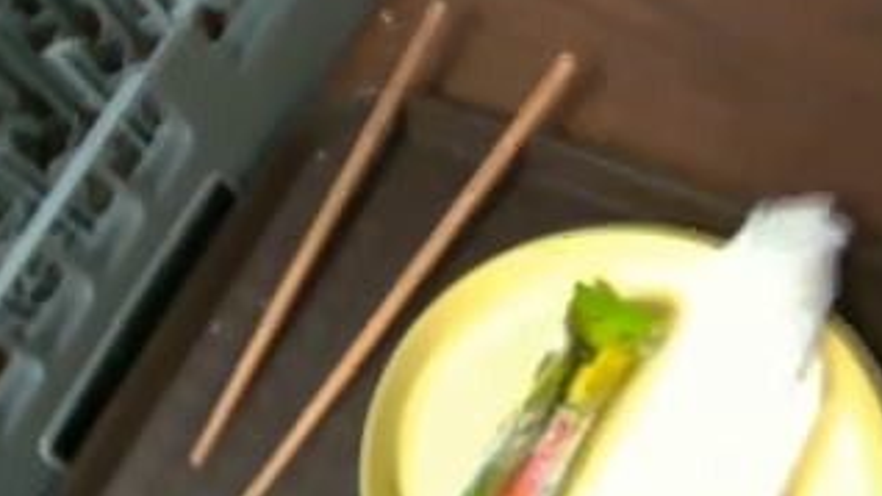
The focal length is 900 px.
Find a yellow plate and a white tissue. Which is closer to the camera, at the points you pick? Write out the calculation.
Yellow plate: at (456, 383), depth: about 36.8 cm
White tissue: at (708, 428), depth: about 30.9 cm
Compare the depths: 30.9 < 36.8
Answer: white tissue
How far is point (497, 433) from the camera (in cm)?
34.8
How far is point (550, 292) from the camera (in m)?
0.37
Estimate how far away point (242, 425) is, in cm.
39.5
